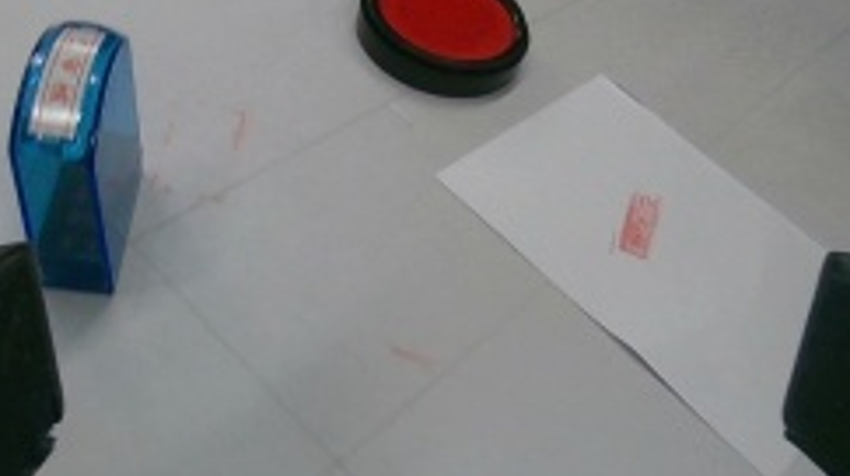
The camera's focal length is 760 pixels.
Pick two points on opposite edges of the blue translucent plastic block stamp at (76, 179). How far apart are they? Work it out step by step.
Real span ≈ 6.8 cm
Endpoints: (76, 22), (76, 288)
Apparent span = 288 - 22 = 266 px
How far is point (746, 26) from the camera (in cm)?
36.2
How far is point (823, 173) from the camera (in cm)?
31.4
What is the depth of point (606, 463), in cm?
22.0
